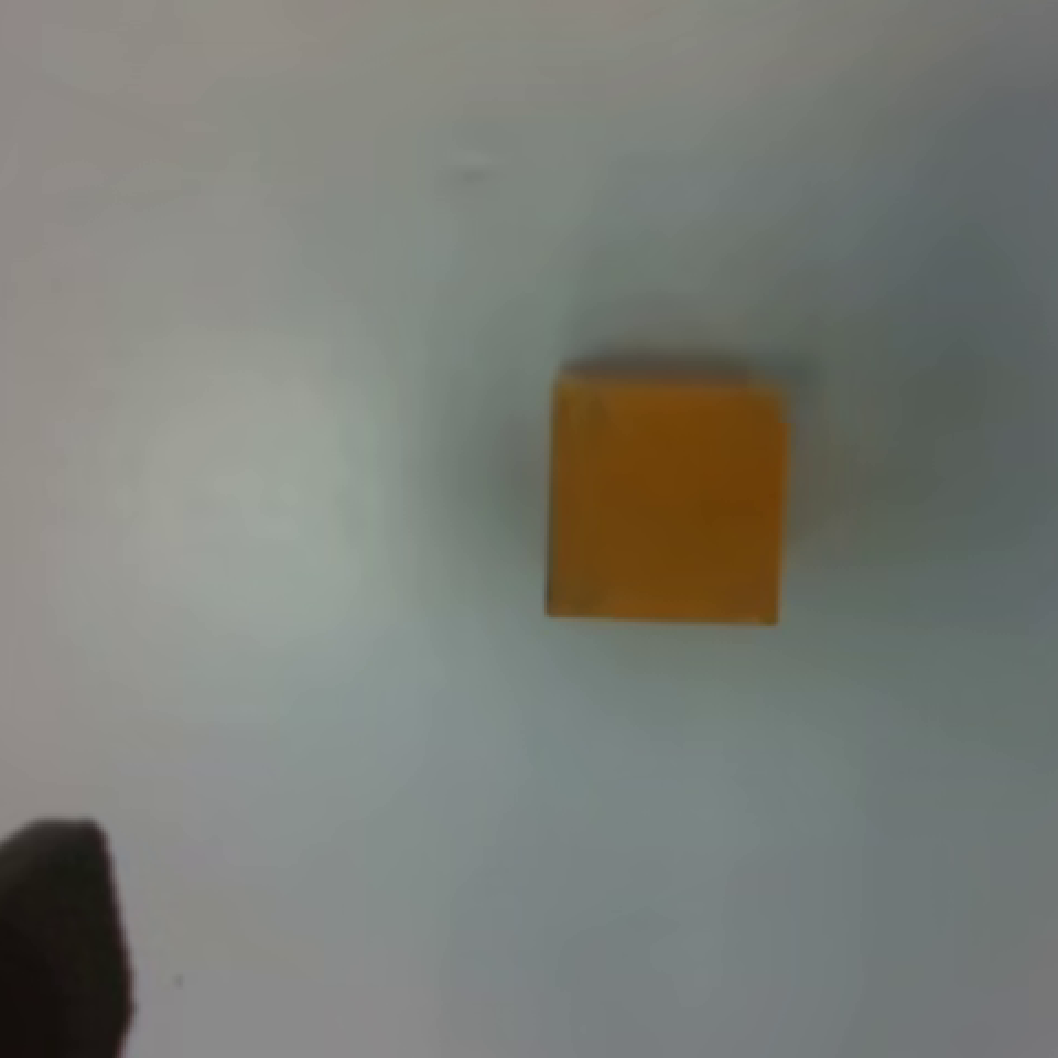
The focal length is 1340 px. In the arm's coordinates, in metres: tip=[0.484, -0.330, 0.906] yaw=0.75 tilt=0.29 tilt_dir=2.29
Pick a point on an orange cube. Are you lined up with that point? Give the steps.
Orange cube: at (668, 499)
Where the gripper would land: (599, 640)
Offset right in the image ~ 0.011 m
Offset up in the image ~ 0.024 m
Image right, in the arm's axes = (cos(yaw), sin(yaw)) = (cos(0.75), sin(0.75)) = (0.732, 0.682)
Image up, in the arm's axes = (-sin(yaw), cos(yaw)) = (-0.682, 0.732)
Move = offset right * image right + offset up * image up = 0.011 * (0.732, 0.682) + 0.024 * (-0.682, 0.732) = (-0.008, 0.025) m
New position = tip + move = (0.484, -0.330) + (-0.008, 0.025) = (0.476, -0.305) m
Distance to move = sqrt((-0.008)**2 + 0.025**2) = 0.026 m
Lined up (within 0.02 m)? 0.026 >= 0.02, so no
